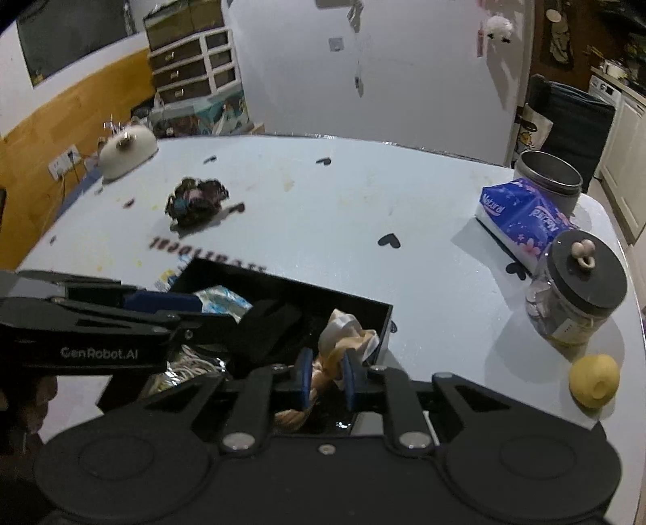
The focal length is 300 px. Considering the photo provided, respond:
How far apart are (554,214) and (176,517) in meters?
0.39

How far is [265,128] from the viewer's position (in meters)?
1.26

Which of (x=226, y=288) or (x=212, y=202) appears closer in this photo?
(x=226, y=288)

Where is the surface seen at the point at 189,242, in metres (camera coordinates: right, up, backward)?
(-0.201, 0.055, -0.397)

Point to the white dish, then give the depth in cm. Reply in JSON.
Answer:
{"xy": [127, 150], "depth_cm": 57.8}

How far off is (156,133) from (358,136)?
0.89 metres

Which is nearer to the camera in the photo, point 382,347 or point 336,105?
point 382,347

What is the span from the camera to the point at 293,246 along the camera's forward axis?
365 millimetres

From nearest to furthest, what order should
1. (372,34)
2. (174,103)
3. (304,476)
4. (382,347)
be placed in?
(304,476), (382,347), (372,34), (174,103)

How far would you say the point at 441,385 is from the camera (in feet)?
0.26

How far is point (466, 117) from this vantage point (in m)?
0.88

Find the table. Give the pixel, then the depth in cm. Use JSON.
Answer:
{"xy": [323, 210], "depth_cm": 40.3}

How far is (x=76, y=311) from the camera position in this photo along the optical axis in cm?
9.3

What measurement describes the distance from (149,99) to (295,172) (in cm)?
134.8

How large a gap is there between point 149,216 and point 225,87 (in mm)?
904

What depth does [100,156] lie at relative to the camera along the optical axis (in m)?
0.56

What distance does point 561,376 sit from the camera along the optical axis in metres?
0.22

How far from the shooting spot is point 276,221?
0.40 meters

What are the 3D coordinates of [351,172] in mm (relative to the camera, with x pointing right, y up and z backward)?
(35, 173, -459)
